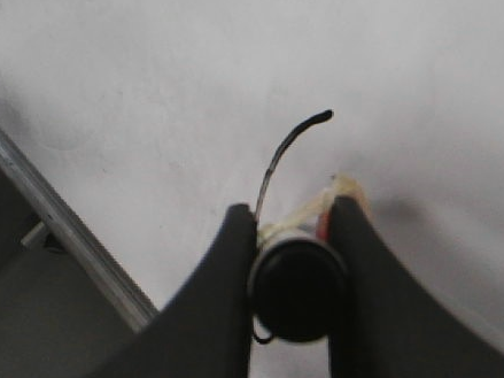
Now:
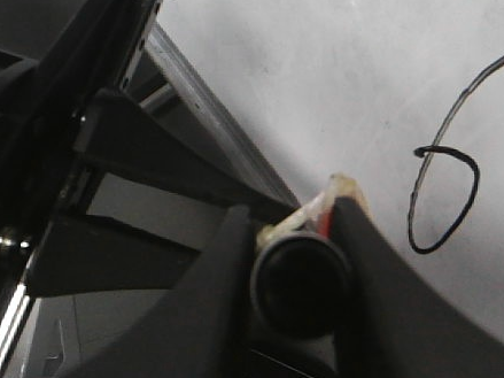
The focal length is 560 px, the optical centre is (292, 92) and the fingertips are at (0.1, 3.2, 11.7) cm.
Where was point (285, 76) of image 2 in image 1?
[120, 174]
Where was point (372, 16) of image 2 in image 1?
[182, 107]
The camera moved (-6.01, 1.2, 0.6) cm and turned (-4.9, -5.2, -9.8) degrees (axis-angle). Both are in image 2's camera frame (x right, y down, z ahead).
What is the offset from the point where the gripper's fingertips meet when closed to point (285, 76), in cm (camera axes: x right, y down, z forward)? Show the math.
Same point in image 1: (120, 174)
Lens distortion: small
Corrected for the turn = (120, 174) rotated by (4.9, 5.2, 9.8) degrees = (168, 99)
Disparity in x = 168 - 285 = -117 px
Pixels from centre = 168 - 292 = -124 px
Depth = (focal length × move right - pixels from centre × move ahead) / disparity = (560 × (-6.01) - (-124) × 0.6) / (-117) = (-3365.6 - (-74.4)) / (-117) = -3291.2 / (-117) = 28.1 cm
Right of the camera = (x - centre x) × depth / focal length = (285 - 292) × 28.1 / 560 = -0.4 cm
Down from the camera = (y - centre y) × depth / focal length = (76 - 92) × 28.1 / 560 = -0.8 cm
Offset = (right, down, depth) - fingertips = (-0.4, -0.8, 28.1) - (0.1, 3.2, 11.7) = (-0.5, -4.0, 16.4) cm
Between the fingers? no
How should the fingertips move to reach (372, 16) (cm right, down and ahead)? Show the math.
Same point in image 1: (182, 107)
Lens distortion: small
Corrected for the turn = (182, 107) rotated by (4.9, 5.2, 9.8) degrees = (237, 45)
Disparity in x = 237 - 372 = -135 px
Pixels from centre = 237 - 292 = -55 px
Depth = (focal length × move right - pixels from centre × move ahead) / disparity = (560 × (-6.01) - (-55) × 0.6) / (-135) = (-3365.6 - (-33)) / (-135) = -3332.6 / (-135) = 24.7 cm
Right of the camera = (x - centre x) × depth / focal length = (372 - 292) × 24.7 / 560 = 3.5 cm
Down from the camera = (y - centre y) × depth / focal length = (16 - 92) × 24.7 / 560 = -3.4 cm
Offset = (right, down, depth) - fingertips = (3.5, -3.4, 24.7) - (0.1, 3.2, 11.7) = (3.4, -6.6, 13.0) cm
Between the fingers? no
